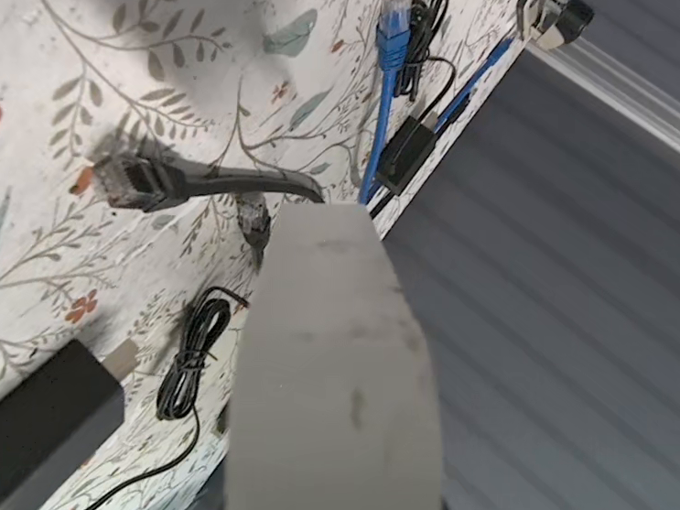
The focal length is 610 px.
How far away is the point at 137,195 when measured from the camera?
16.6 centimetres

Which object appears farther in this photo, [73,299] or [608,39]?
[608,39]

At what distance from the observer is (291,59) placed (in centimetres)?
22.6

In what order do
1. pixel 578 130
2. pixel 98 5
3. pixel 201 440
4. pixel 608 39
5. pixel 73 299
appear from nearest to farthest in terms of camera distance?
pixel 98 5, pixel 73 299, pixel 201 440, pixel 608 39, pixel 578 130

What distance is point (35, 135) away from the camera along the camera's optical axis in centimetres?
13.7

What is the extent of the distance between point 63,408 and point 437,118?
421 millimetres

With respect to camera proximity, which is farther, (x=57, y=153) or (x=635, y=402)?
(x=635, y=402)

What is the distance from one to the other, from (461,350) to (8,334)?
0.687 meters

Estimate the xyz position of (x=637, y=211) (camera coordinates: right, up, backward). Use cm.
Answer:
(38.9, 5.8, -81.9)

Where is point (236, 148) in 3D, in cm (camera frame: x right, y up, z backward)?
(-4.1, 4.0, -23.7)

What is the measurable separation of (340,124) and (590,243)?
1.935ft

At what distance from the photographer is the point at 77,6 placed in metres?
0.122

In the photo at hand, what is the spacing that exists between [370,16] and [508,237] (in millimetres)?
607

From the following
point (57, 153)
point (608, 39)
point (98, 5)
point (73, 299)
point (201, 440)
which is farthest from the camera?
point (608, 39)

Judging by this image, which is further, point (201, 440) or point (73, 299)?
point (201, 440)

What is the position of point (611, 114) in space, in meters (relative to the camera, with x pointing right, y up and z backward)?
(0.372, 0.184, -0.838)

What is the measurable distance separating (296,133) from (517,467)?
2.093 ft

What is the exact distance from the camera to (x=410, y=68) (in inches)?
12.53

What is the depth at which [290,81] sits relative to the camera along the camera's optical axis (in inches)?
9.33

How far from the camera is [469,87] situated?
581 millimetres

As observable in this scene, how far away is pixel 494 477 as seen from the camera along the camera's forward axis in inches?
31.42

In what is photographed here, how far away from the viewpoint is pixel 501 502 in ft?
2.605

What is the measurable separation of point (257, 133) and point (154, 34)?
9.6cm
